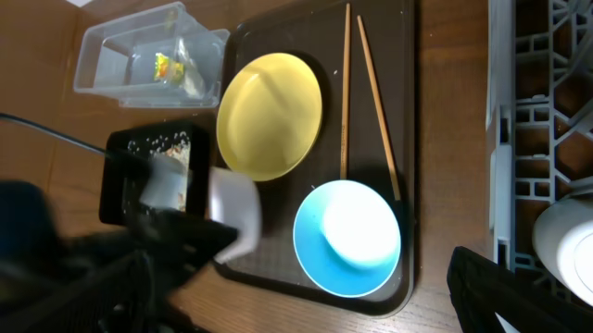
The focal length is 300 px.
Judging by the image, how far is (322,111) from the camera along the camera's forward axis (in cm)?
39.7

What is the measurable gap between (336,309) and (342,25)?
35.9 centimetres

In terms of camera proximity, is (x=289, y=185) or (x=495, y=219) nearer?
(x=495, y=219)

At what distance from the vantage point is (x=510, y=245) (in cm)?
20.8

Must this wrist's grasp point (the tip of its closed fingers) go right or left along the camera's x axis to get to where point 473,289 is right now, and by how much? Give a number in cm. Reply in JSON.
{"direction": "right", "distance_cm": 4.7}

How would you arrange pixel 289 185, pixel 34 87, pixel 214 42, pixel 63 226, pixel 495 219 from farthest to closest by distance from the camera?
pixel 34 87 → pixel 63 226 → pixel 214 42 → pixel 289 185 → pixel 495 219

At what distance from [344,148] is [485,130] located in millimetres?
150

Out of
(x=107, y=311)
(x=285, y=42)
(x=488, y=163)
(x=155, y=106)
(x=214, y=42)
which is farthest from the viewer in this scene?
(x=155, y=106)

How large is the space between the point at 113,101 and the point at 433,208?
717 millimetres

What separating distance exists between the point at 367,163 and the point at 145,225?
0.244 m

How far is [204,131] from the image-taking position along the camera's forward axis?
1.638 feet

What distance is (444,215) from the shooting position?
0.309 metres

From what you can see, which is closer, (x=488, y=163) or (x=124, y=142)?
(x=488, y=163)

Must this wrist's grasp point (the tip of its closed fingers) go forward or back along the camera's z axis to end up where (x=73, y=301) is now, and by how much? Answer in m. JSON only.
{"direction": "back", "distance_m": 0.027}

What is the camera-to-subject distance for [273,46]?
1.499 feet

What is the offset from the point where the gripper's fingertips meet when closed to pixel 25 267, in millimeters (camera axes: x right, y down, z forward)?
(-167, 29, 91)

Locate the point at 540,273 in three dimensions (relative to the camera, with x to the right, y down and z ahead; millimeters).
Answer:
(209, 92, 252)

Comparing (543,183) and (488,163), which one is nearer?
(543,183)

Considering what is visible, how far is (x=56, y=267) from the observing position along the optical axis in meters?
0.212

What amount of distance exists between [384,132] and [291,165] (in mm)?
130

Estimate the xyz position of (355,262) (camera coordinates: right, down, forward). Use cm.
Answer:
(7.1, 11.3, 34.7)

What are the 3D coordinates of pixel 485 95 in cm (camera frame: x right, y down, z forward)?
(19.4, -7.0, 30.1)

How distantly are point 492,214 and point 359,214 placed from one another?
0.139 metres

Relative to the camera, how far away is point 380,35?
367mm

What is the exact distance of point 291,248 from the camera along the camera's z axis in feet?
1.305

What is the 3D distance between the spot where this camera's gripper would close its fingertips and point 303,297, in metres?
0.312

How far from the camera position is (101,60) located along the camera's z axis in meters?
0.622
